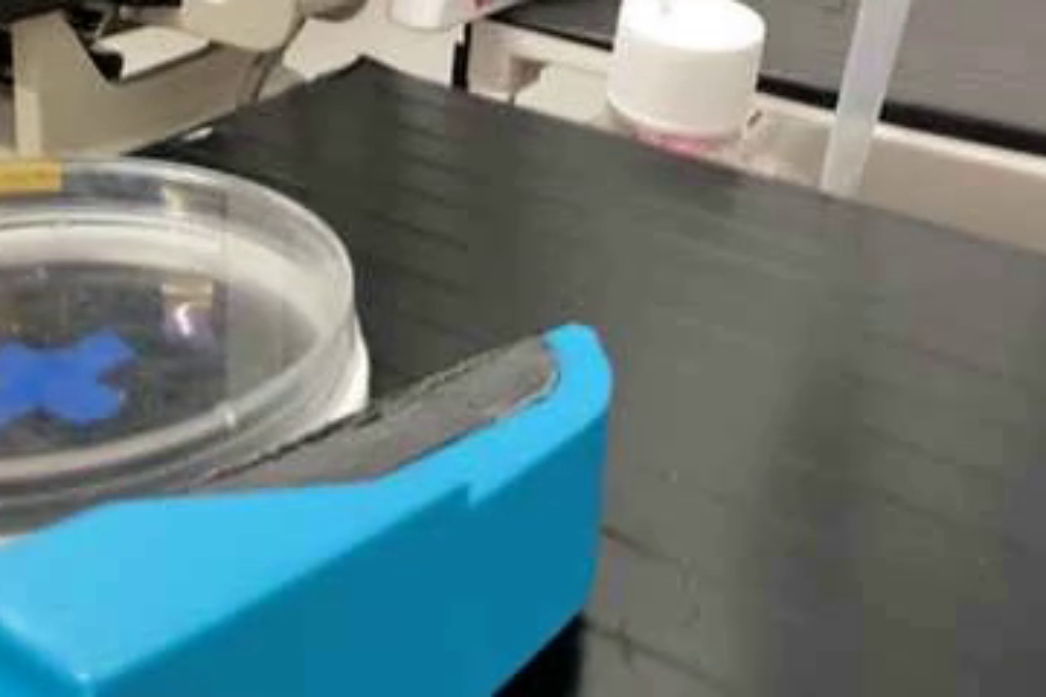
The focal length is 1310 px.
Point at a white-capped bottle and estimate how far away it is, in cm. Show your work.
Position in the image: (687, 65)
Edge pixels: (611, 57), (758, 80)
Apparent span = sqrt((758 - 611)^2 + (80 - 57)^2) = 149 px
Real span ≈ 3.9 cm
Depth = focal length * real span / apparent span = 1310 * 3.9 / 149 = 34.3 cm
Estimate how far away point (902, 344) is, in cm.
25.5
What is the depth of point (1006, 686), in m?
0.174
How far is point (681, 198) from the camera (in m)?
0.313
